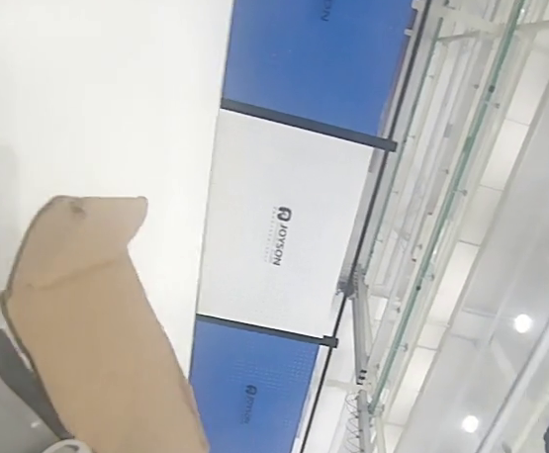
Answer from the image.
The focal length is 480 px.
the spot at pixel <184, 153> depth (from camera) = 40.4 centimetres
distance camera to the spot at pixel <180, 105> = 36.4 centimetres
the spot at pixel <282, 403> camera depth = 359.9 centimetres
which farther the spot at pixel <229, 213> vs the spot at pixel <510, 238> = the spot at pixel <510, 238>
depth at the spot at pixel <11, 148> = 17.2 centimetres
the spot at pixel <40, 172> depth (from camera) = 19.1 centimetres
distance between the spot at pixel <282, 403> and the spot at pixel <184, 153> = 350.2 centimetres
